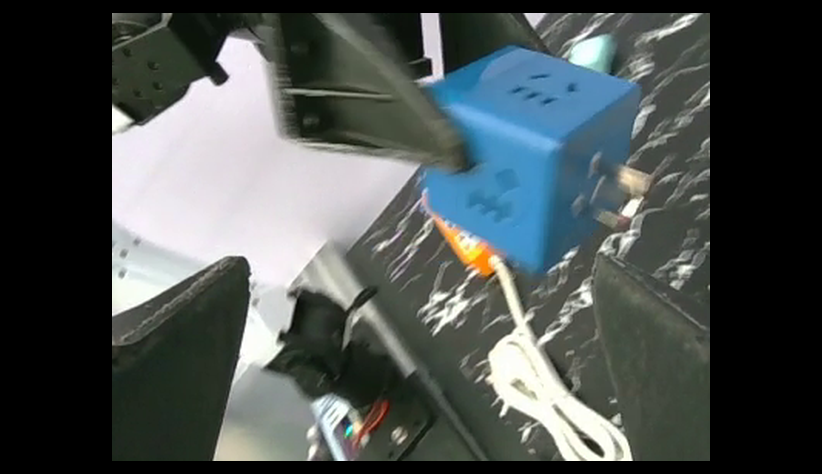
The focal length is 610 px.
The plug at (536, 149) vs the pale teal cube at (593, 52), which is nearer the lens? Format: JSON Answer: {"value": "plug"}
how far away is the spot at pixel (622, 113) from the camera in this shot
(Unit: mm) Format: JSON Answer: {"value_mm": 209}
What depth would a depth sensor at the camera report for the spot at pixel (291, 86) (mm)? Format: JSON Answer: {"value_mm": 240}
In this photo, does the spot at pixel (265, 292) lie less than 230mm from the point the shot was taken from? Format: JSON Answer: {"value": false}
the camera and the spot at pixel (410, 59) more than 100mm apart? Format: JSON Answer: {"value": true}
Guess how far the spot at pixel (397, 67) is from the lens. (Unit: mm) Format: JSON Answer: {"value_mm": 213}
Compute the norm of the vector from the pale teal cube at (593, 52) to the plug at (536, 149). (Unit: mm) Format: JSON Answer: {"value_mm": 552}
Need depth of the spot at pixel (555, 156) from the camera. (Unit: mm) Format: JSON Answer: {"value_mm": 189}
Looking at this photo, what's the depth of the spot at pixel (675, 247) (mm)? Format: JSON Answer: {"value_mm": 507}
